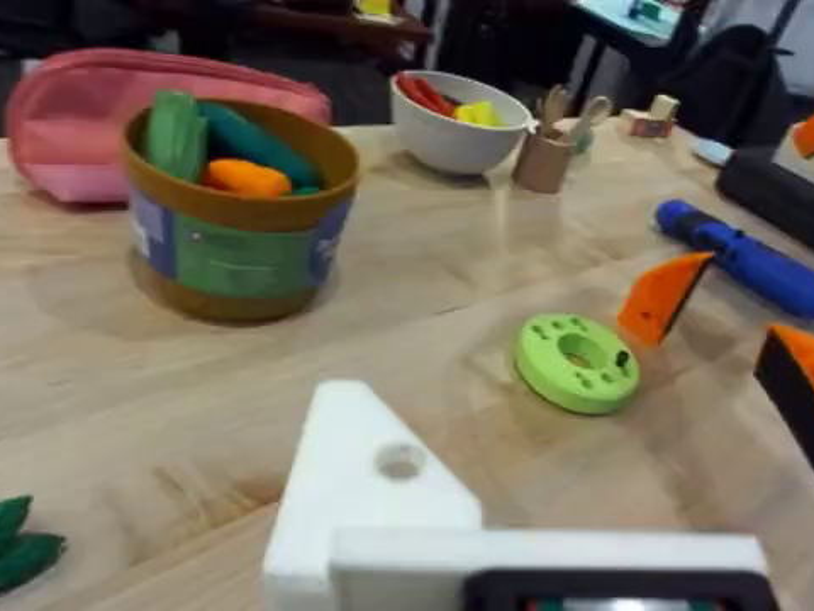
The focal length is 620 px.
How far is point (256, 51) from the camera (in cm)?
351.7
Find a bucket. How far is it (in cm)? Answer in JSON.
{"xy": [234, 260], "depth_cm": 35.8}
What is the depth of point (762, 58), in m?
1.604
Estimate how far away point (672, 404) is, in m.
0.452
